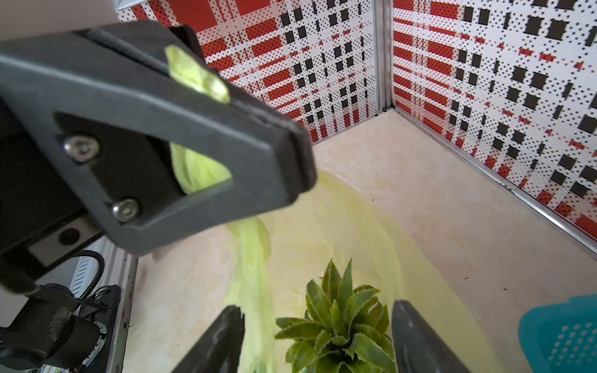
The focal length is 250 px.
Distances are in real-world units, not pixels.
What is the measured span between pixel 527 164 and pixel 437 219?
19.3 cm

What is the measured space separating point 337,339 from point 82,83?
0.633ft

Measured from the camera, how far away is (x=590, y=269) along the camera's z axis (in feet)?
1.066

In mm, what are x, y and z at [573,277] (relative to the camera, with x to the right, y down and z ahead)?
(383, 119, 324)

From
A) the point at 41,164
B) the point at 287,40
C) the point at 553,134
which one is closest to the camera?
the point at 41,164

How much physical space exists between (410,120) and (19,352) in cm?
82.1

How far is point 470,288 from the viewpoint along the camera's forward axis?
353 mm

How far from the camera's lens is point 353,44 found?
2.048 ft

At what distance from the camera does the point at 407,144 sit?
0.585 meters

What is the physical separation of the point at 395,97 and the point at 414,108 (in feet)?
0.253

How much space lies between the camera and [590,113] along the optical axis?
12.40 inches

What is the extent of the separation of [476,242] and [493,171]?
7.56 inches

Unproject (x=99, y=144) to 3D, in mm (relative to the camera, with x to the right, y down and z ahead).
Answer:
(-58, -12, 77)

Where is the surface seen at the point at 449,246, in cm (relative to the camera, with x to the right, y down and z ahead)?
(25.1, 9.3, 40.1)

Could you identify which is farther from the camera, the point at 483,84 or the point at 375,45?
the point at 375,45

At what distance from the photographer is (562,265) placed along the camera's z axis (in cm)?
33.7

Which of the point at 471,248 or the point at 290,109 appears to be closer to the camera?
the point at 471,248

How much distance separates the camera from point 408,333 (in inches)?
2.79

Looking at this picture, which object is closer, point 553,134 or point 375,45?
point 553,134

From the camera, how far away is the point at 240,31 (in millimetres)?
531

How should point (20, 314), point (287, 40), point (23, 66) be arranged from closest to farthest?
point (23, 66)
point (20, 314)
point (287, 40)

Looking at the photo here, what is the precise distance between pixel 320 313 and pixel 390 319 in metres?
0.128

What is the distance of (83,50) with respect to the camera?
2.69 inches
